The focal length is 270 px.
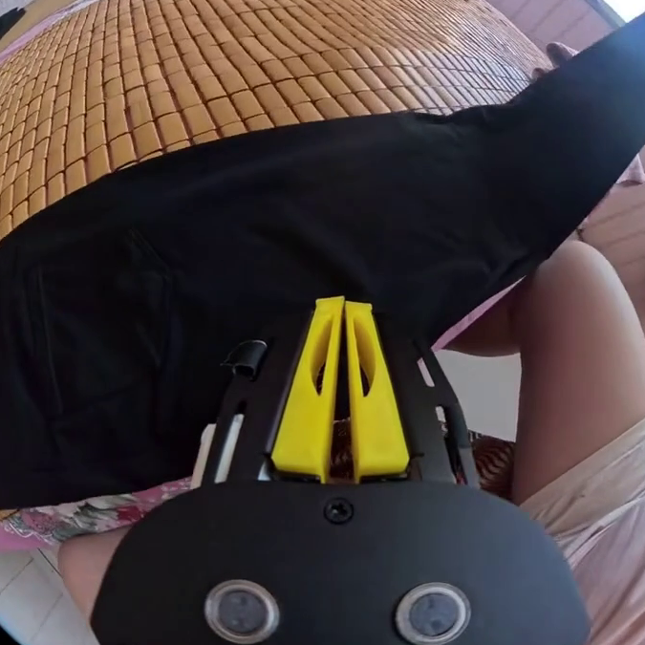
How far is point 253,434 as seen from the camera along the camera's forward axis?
0.070 meters

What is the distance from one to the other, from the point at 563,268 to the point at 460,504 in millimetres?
411

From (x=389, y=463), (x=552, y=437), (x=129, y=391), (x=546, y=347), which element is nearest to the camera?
(x=389, y=463)

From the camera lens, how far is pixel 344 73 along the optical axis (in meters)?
0.242

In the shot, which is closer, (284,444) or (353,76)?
(284,444)

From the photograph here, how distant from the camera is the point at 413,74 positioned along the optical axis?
263 millimetres

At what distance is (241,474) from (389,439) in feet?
0.131

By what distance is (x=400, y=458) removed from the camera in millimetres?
63

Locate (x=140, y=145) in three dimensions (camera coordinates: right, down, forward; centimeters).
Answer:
(-18.1, -16.3, 19.2)

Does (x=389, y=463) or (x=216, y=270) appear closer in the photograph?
(x=389, y=463)

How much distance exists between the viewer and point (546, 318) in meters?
0.291

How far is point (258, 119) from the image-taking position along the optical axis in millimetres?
220

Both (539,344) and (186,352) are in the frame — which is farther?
(539,344)

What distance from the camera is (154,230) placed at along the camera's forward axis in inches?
7.03

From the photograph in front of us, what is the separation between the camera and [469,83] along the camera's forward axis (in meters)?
0.291

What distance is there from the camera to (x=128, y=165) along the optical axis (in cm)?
18.9

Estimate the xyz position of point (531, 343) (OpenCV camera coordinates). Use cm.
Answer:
(29.9, 3.6, 31.5)

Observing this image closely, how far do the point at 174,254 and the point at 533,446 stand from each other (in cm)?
42.9

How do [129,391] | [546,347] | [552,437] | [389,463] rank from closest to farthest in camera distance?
[389,463], [129,391], [552,437], [546,347]

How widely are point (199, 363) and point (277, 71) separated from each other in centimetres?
32.5

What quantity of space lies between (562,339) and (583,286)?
83mm

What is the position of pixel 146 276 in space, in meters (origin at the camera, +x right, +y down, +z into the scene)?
(-0.132, -0.031, 0.176)

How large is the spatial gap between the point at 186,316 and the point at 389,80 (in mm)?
363
